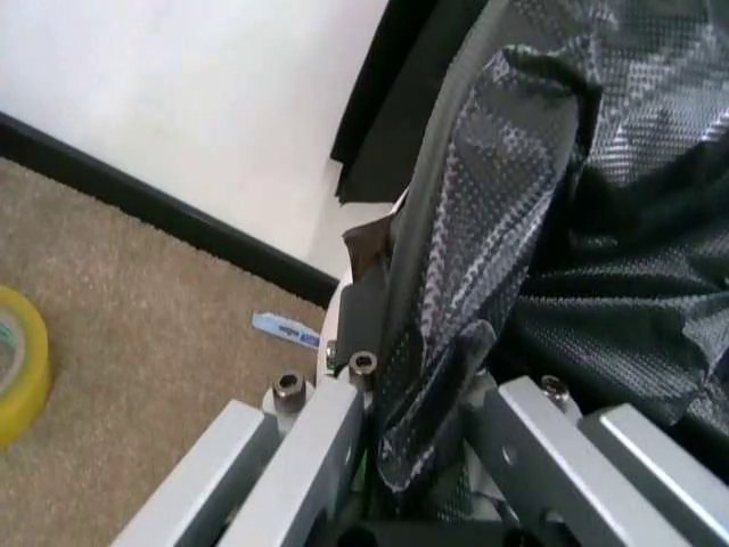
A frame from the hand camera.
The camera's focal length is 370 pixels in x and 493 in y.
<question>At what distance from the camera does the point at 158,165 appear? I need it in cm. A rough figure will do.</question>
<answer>45 cm.</answer>
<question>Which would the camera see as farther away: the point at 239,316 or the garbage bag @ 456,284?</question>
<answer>The point at 239,316.</answer>
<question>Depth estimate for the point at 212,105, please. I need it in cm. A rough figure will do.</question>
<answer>41 cm.</answer>
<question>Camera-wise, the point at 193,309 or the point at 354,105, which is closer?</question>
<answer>The point at 354,105.</answer>
